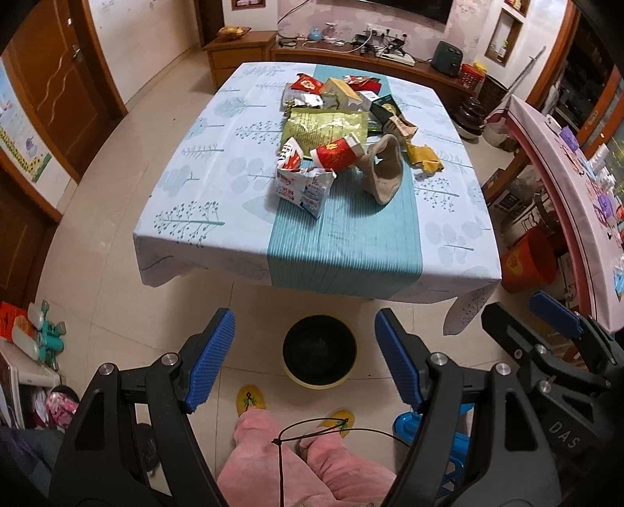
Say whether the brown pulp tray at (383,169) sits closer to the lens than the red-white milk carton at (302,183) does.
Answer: No.
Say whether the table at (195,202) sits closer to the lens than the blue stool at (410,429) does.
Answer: Yes.
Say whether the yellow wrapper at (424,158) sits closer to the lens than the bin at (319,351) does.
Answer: Yes.
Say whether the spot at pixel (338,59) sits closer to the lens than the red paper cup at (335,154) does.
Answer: No.
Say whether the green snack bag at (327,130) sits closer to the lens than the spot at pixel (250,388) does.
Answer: Yes.
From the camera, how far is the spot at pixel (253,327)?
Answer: 37.2 in.
